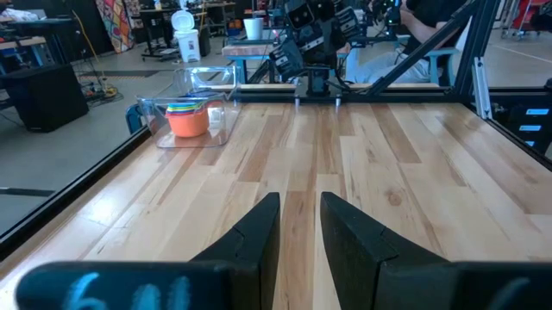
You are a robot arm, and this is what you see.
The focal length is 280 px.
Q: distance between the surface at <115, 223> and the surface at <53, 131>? 321.7 cm.
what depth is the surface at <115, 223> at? 37.4 cm.
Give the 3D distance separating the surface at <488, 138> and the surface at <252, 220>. 61.9 cm.
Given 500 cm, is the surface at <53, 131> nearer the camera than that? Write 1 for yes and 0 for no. 1
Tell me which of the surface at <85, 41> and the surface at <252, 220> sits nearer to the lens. The surface at <252, 220>.
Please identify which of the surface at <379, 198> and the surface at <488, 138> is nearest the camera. The surface at <379, 198>.
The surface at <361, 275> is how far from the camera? 6.7 cm.
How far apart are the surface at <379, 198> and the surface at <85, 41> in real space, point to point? 478.3 cm.
